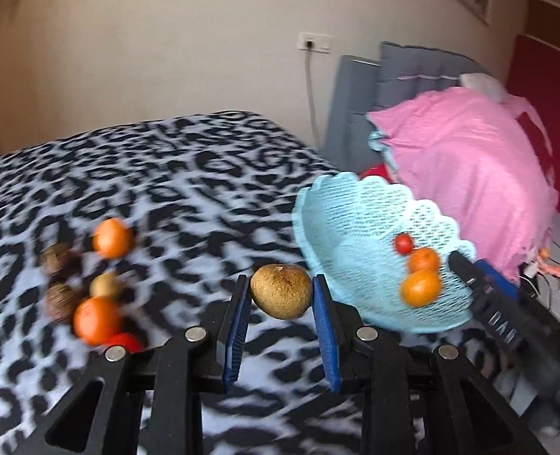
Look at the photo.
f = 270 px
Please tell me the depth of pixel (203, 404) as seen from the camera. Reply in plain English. Depth: 0.159 metres.
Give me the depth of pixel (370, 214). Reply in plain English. The depth is 0.332 metres.
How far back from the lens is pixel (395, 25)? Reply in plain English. It's 1.152 metres away.
